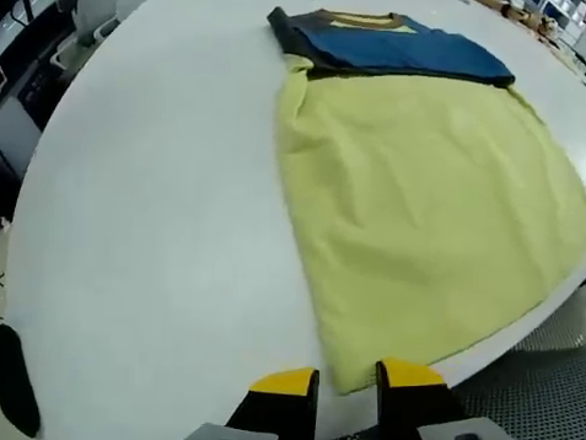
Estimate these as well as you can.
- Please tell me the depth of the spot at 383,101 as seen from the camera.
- 19.9 cm
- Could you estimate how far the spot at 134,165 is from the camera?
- 17.7 cm
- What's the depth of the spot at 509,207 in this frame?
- 15.3 cm
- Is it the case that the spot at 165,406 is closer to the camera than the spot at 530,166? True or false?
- True
